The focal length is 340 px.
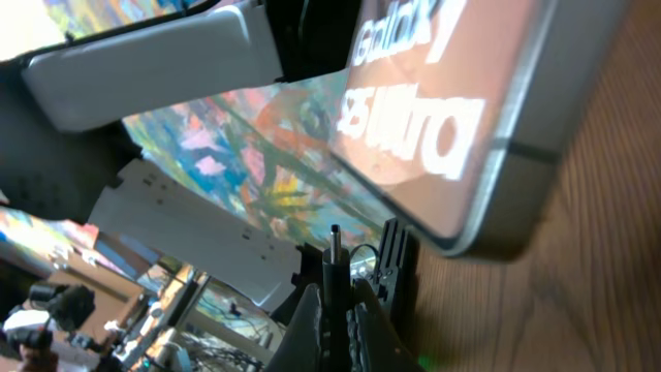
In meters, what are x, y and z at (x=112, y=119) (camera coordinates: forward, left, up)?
(0.251, 0.163, 0.049)

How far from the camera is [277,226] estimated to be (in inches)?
58.86

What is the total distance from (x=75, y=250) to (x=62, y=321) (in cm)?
267.9

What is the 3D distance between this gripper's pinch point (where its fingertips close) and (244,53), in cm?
18.5

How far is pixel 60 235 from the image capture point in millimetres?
2898

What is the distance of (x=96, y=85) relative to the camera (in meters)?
0.234

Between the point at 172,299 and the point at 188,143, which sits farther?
the point at 172,299

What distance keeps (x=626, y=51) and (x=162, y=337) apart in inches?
60.92

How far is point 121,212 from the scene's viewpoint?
284 mm

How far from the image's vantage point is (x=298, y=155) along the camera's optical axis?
1098 mm

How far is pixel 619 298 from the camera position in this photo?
0.865 feet

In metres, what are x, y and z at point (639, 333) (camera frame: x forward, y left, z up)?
(0.242, -0.227, -0.108)

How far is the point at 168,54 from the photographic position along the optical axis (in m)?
0.224

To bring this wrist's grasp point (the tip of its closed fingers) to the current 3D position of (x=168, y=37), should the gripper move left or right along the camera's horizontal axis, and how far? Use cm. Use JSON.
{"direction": "left", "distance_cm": 10.4}

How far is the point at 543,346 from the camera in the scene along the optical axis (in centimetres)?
28.4

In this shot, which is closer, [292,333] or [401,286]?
[292,333]

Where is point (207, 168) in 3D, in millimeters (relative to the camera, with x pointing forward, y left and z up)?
(1347, 484, 62)

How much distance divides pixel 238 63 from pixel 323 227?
3.882 ft

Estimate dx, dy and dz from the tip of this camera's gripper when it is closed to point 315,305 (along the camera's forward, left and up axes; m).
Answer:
(-0.016, 0.003, 0.006)

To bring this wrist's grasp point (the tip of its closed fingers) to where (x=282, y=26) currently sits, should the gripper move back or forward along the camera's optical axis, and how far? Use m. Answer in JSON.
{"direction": "forward", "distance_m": 0.117}

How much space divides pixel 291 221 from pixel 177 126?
0.577 metres

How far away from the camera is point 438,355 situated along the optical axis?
14.15 inches

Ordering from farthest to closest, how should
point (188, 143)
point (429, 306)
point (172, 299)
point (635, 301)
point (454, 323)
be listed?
point (172, 299) > point (188, 143) > point (429, 306) > point (454, 323) > point (635, 301)

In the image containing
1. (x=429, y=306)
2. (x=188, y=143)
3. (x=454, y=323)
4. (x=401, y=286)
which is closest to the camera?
(x=454, y=323)

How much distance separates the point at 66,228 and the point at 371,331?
3431 mm

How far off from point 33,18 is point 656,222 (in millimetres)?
1475
